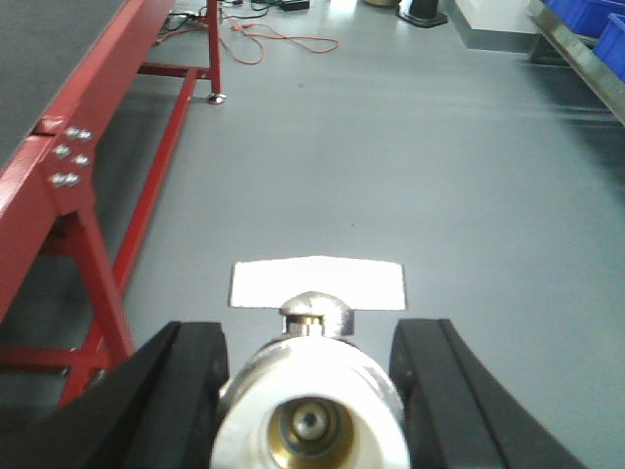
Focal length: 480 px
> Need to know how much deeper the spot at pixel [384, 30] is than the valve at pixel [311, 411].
Close to 2.78 meters.
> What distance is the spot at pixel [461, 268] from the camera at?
About 1.55 meters from the camera.
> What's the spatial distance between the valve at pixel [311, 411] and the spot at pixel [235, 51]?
Best guess: 2.66 meters.
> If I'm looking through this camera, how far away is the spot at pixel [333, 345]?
0.10 meters from the camera.
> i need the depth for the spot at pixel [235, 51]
Roughly 2.58 meters.
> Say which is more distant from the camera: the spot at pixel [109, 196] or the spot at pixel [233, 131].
The spot at pixel [233, 131] sits farther back.
